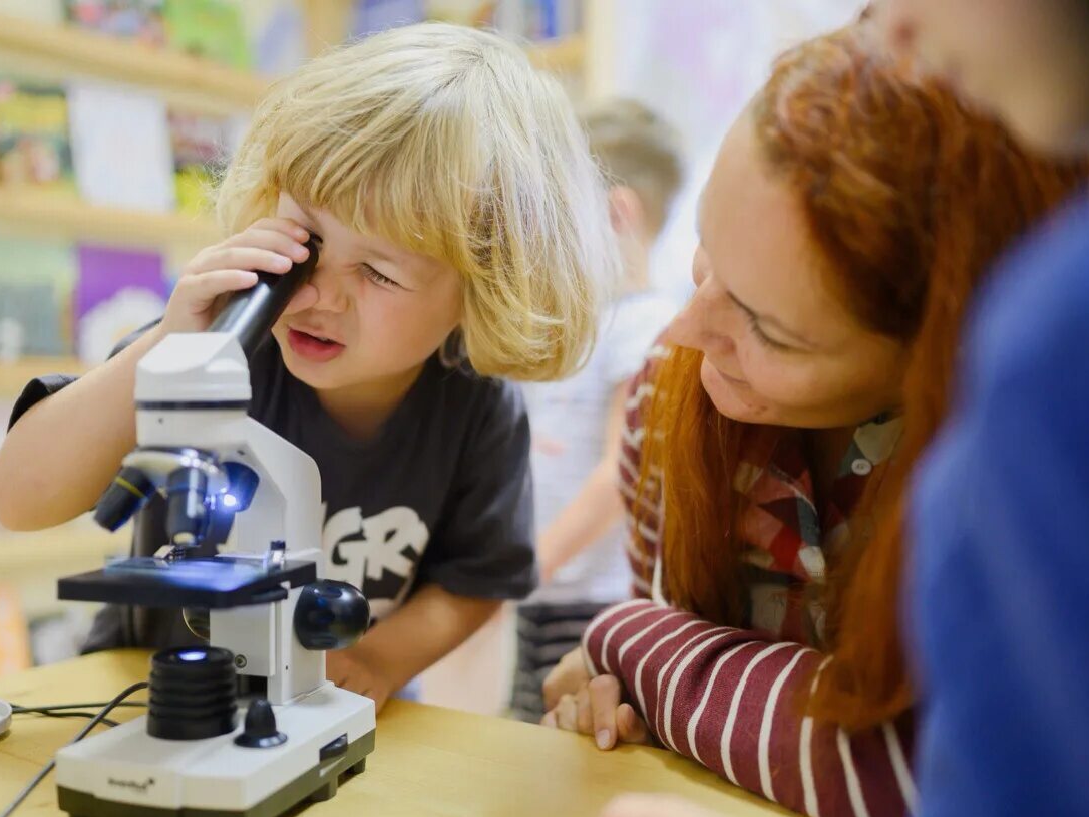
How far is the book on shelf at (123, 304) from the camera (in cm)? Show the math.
Opposite edges: (94, 245), (94, 364)
True span ~ 28.6 cm
Apparent span = 364 - 245 = 119 px
Focal length ~ 980 px
Depth = focal length * true span / apparent span = 980 * 28.6 / 119 = 235.5 cm
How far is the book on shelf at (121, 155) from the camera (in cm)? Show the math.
Opposite edges: (117, 87), (117, 207)
True span ~ 29.1 cm
Apparent span = 207 - 87 = 120 px
Depth = focal length * true span / apparent span = 980 * 29.1 / 120 = 237.7 cm
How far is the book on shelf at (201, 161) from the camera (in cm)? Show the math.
Opposite edges: (197, 111), (197, 214)
True span ~ 26.6 cm
Apparent span = 214 - 111 = 103 px
Depth = focal length * true span / apparent span = 980 * 26.6 / 103 = 253.1 cm
